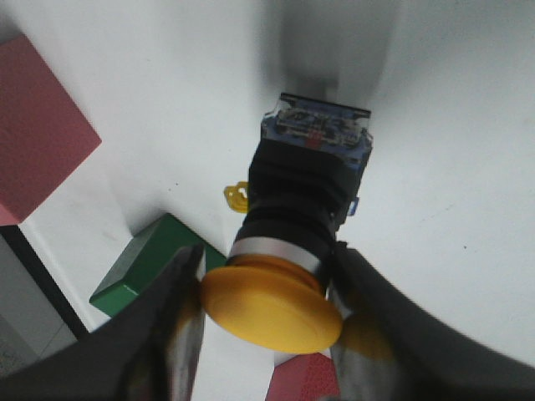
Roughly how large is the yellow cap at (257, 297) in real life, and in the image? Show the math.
Real span: about 3.6 cm
Edges: (202, 279), (341, 326)
Span in pixels = sqrt((341 - 202)^2 + (326 - 279)^2) = 147 px
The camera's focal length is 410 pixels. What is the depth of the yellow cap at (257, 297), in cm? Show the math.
Depth = focal length * real span / span in pixels = 410 * 3.6 / 147 = 10.0 cm
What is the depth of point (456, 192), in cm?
16.4
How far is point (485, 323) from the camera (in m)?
0.214
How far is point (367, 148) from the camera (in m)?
0.128
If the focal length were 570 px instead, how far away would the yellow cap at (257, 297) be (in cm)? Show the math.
Depth = focal length * real span / span in pixels = 570 * 3.6 / 147 = 14.0 cm
